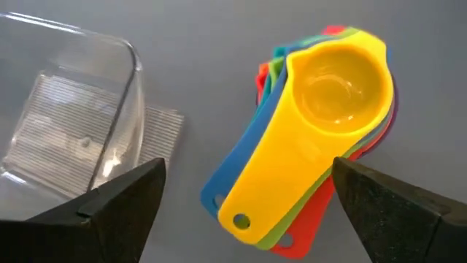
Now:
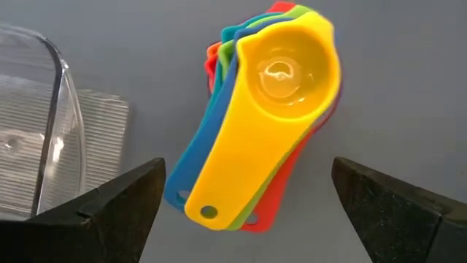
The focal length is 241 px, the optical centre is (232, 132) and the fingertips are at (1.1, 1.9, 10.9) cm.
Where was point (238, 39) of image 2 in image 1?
[288, 53]
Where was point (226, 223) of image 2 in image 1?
[258, 237]
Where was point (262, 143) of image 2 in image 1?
[304, 155]
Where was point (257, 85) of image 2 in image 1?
[304, 98]
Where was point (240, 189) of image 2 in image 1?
[276, 201]
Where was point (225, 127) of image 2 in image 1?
[267, 135]
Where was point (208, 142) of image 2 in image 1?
[249, 149]
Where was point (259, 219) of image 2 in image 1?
[294, 243]
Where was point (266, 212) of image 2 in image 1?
[302, 234]
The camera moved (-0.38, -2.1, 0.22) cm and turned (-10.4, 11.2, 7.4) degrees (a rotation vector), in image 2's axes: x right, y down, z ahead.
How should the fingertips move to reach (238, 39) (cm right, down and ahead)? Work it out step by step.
Match in image 1: (288, 53)
Lens distortion: small
Without the rotation = (288, 53) rotated by (10.4, -11.2, -7.4) degrees = (228, -1)
Shift in y = -1 - 39 = -40 px
Pixels from centre = -1 - 132 = -133 px
Depth = (focal length * move down - pixels from centre * move ahead) / shift = (241 * (-2.1) - (-133) * 0.22) / (-40) = (-506.1 - (-29.26)) / (-40) = -476.84 / (-40) = 11.9 cm
Right of the camera = (x - centre x) * depth / focal length = (238 - 232) * 11.9 / 241 = 0.3 cm
Down from the camera = (y - centre y) * depth / focal length = (39 - 132) * 11.9 / 241 = -4.6 cm
From the fingertips = (right, down, depth) - fingertips = (0.3, -4.6, 11.9) - (1.1, 1.9, 10.9) = (-0.8, -6.5, 1.0) cm
Between the fingers? no
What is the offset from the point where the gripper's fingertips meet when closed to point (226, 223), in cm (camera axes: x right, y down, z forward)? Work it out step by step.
Match in image 1: (258, 237)
Lens distortion: small
Without the rotation = (258, 237) rotated by (10.4, -11.2, -7.4) degrees = (220, 187)
Shift in y = 187 - 223 = -36 px
Pixels from centre = 187 - 132 = 55 px
Depth = (focal length * move down - pixels from centre * move ahead) / shift = (241 * (-2.1) - 55 * 0.22) / (-36) = (-506.1 - 12.1) / (-36) = -518.2 / (-36) = 14.4 cm
Right of the camera = (x - centre x) * depth / focal length = (226 - 232) * 14.4 / 241 = -0.4 cm
Down from the camera = (y - centre y) * depth / focal length = (223 - 132) * 14.4 / 241 = 5.4 cm
From the fingertips = (right, down, depth) - fingertips = (-0.4, 5.4, 14.4) - (1.1, 1.9, 10.9) = (-1.5, 3.5, 3.5) cm
Between the fingers? no
